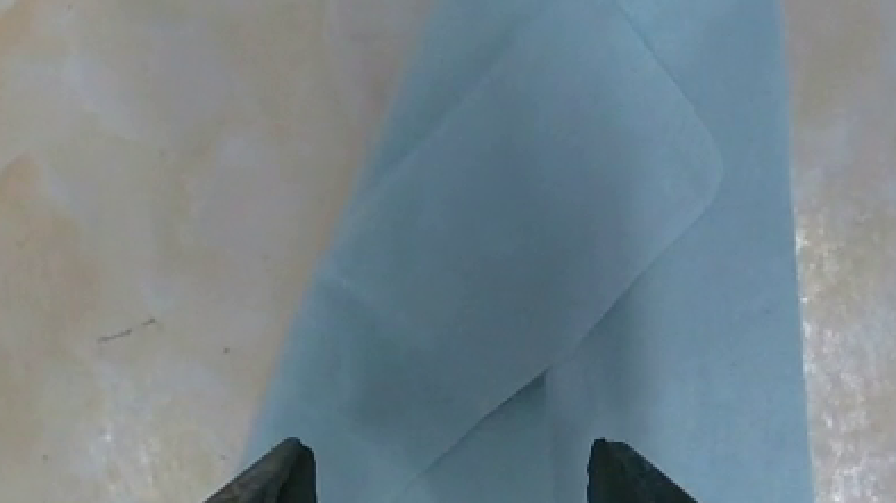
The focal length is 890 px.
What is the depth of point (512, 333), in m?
0.15
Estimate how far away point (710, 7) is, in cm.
14.3
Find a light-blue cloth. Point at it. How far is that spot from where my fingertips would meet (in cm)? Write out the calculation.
Where the fingertips would meet: pixel (457, 456), depth: about 14.9 cm
Light-blue cloth: pixel (558, 271), depth: about 15.2 cm
Forward = object depth - fingertip depth = 15.2 - 14.9 = 0.3 cm
Right of the fingertips: about 1.7 cm
Down from the fingertips: about -3.1 cm
Total distance = sqrt(forward^2 + right^2 + down^2) = sqrt(0.3^2 + 1.7^2 + (-3.1)^2) = 3.5 cm
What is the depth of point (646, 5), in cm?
14.3
